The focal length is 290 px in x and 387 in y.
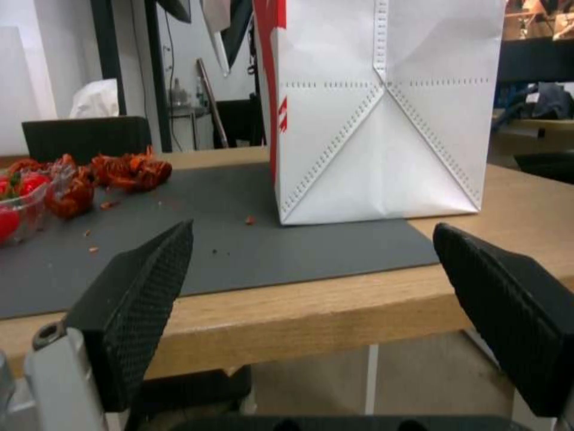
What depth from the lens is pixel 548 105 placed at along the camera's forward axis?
3.209 feet

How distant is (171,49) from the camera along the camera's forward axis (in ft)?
7.879

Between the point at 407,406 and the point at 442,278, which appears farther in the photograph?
the point at 407,406

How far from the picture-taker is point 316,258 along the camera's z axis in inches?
8.81

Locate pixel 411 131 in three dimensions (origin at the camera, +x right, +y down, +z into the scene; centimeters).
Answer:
(11.4, -5.8, 26.5)

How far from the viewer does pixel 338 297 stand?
0.182 m

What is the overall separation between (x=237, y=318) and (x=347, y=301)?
0.068m

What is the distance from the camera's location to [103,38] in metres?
0.809

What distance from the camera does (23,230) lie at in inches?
11.24

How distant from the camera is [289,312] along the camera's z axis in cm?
17.3

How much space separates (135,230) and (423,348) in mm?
1343

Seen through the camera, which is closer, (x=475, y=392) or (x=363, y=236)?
(x=363, y=236)

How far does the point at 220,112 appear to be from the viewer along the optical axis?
2731mm

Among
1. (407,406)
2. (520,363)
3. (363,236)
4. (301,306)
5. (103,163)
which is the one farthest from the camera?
(407,406)

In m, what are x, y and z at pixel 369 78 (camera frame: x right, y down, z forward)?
(0.073, -0.091, 0.254)

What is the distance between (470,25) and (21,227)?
439mm

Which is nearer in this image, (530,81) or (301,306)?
(301,306)

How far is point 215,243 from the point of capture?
0.260m

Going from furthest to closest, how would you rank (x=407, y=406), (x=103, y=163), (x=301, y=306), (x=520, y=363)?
(x=407, y=406), (x=103, y=163), (x=301, y=306), (x=520, y=363)

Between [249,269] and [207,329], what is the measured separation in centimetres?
5.7

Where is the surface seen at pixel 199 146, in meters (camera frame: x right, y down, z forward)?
(-0.627, -0.375, 2.086)

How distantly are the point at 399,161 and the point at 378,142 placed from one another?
2.5 cm

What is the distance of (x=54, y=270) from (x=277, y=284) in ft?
0.625
